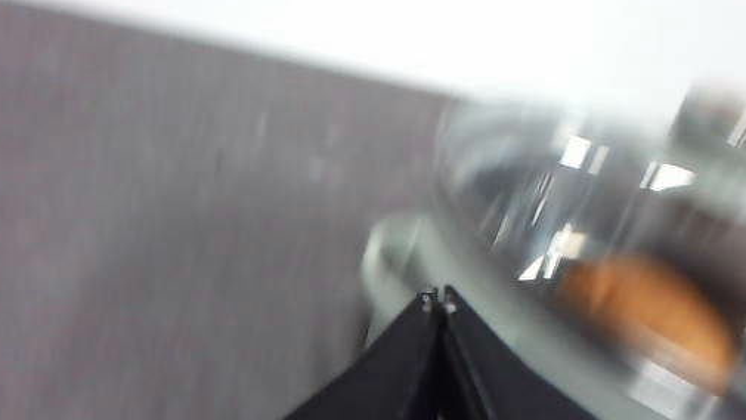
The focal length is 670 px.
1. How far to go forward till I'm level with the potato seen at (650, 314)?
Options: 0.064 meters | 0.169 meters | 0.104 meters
0.169 meters
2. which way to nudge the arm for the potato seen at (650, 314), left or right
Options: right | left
right
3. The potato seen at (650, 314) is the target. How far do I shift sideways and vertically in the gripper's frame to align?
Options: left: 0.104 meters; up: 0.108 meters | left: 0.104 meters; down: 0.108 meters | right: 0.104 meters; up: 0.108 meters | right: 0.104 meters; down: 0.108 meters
right: 0.104 meters; down: 0.108 meters
